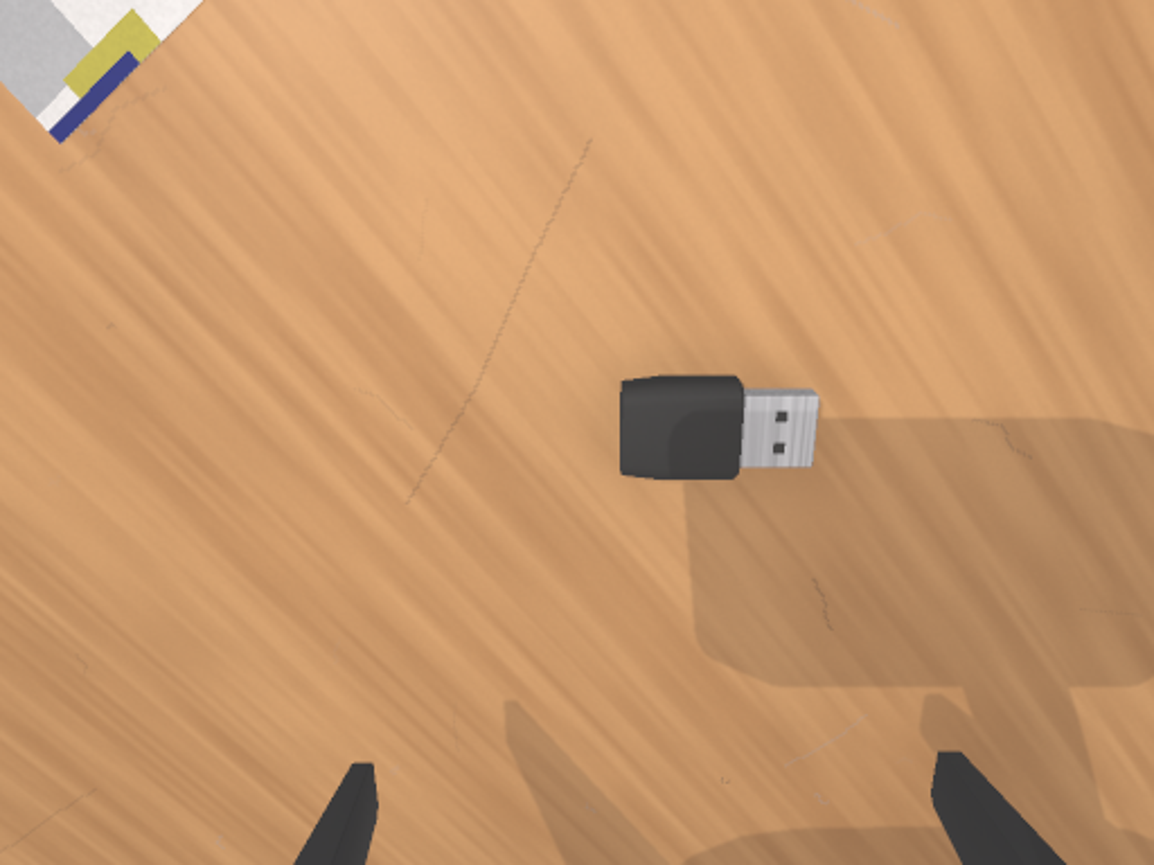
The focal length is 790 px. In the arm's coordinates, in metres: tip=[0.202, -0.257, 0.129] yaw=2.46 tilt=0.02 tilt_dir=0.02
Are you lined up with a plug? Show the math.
Plug: pixel (713, 426)
Spot straight below the gripper: (634, 605)
Gap right in the image ≈ 0.011 m
Gap up in the image ≈ 0.037 m
Image right, in the arm's axes = (cos(yaw), sin(yaw)) = (cos(2.46), sin(2.46)) = (-0.777, 0.630)
Image up, in the arm's axes = (-sin(yaw), cos(yaw)) = (-0.630, -0.777)
Move = gap right × image right + gap up × image up = 0.011 × (-0.777, 0.630) + 0.037 × (-0.630, -0.777) = (-0.032, -0.022) m
Goal = tip + move = (0.202, -0.257) + (-0.032, -0.022) = (0.170, -0.279) m
Length of the move = √((-0.032)² + (-0.022)²) = 0.039 m
Lined up (within 0.02 m)? 0.039 ≥ 0.02, so no
